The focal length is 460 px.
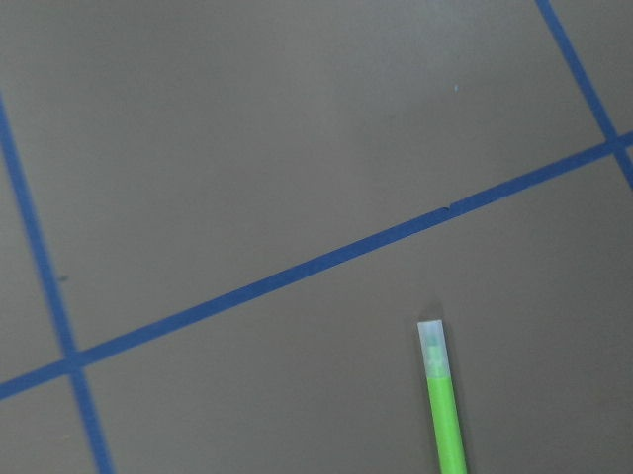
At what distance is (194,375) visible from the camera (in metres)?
0.302

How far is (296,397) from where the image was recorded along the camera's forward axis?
0.991 ft

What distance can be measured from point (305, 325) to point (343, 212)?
3.22 inches

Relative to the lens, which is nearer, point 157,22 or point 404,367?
point 404,367

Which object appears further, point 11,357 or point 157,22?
point 157,22

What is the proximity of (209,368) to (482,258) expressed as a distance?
20.0 centimetres

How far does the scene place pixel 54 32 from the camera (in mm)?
333

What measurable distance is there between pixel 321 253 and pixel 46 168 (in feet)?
0.656

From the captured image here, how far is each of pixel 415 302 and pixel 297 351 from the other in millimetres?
87

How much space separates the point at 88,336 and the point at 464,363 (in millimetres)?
251

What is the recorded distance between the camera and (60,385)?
0.299m

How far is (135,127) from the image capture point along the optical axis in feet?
1.064

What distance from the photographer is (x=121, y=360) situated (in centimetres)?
30.2

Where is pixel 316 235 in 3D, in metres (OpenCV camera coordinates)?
(0.000, -0.002, 0.318)

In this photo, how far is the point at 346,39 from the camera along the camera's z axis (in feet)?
1.112

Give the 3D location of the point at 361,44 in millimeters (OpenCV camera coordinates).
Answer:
(33, -143, 339)

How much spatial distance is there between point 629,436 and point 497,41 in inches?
11.50

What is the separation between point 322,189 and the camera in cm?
32.2

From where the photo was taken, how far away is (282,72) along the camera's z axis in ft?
1.094

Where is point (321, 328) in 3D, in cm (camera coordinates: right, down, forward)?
(0.4, 6.0, 30.9)

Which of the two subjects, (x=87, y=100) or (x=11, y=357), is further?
(x=87, y=100)
